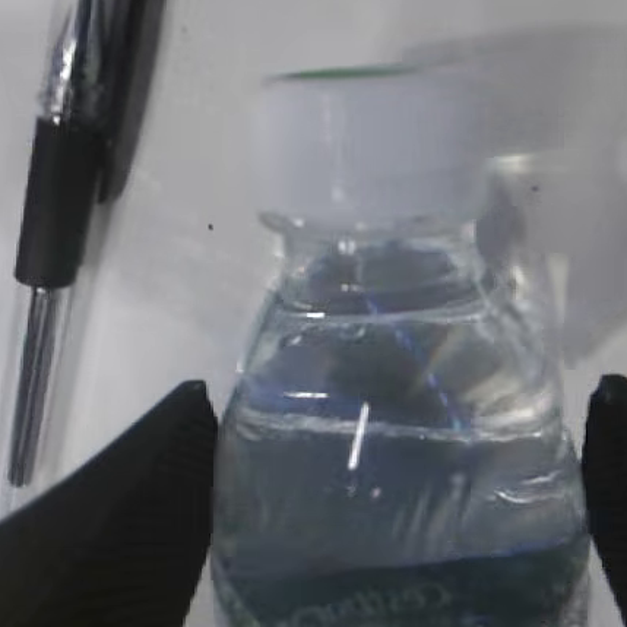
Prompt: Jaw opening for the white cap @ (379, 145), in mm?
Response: 28mm

